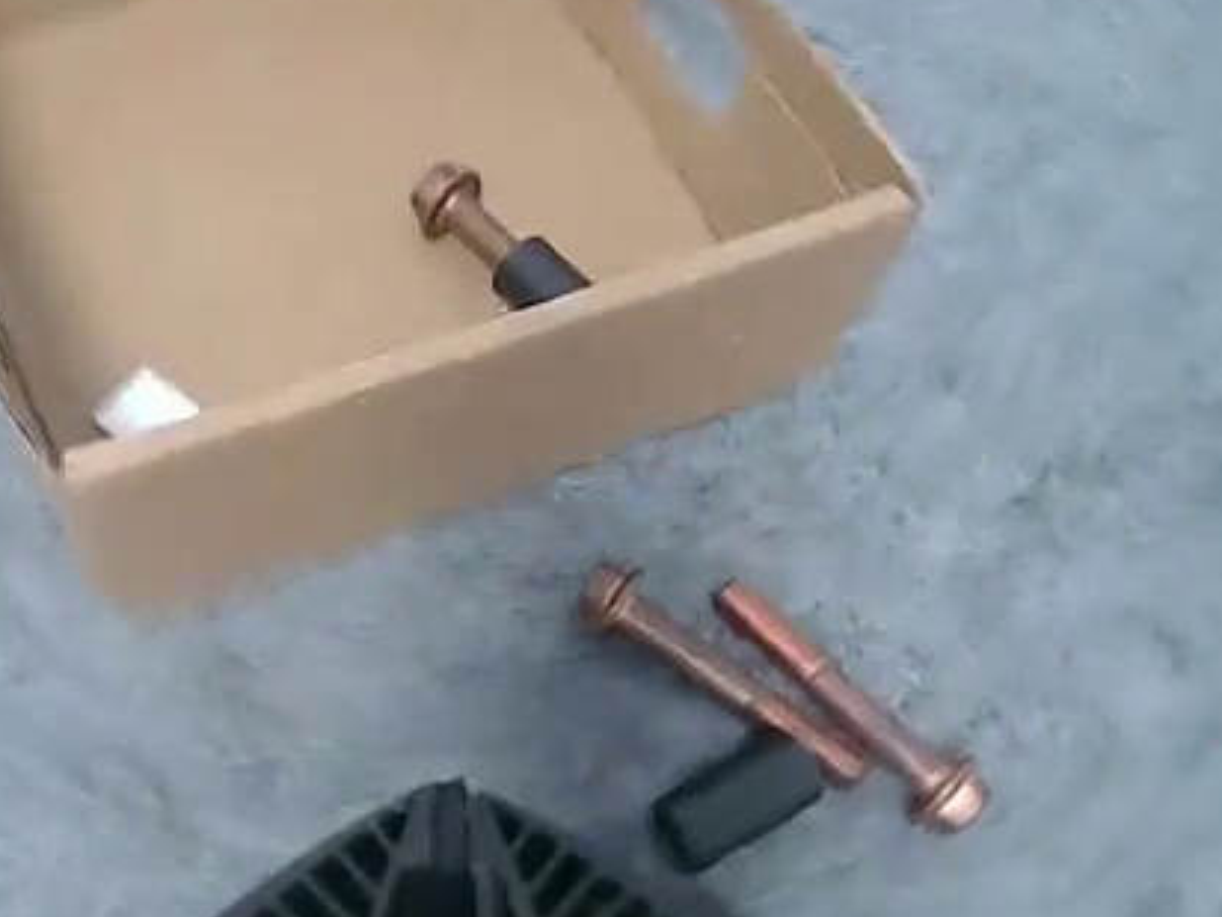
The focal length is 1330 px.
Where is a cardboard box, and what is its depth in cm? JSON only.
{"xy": [170, 99], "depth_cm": 35.6}
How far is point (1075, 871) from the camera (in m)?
0.305
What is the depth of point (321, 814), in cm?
28.2
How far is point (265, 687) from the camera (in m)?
0.292
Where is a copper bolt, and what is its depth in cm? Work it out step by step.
Location: (947, 787)
Edge pixels: (716, 611), (977, 816)
Apparent span = √((977 − 716)² + (816 − 611)²) = 332 px
Actual span ≈ 7.3 cm
Distance from the camera = focal length × actual span ÷ apparent span = 1330 × 7.3 ÷ 332 = 29.2 cm
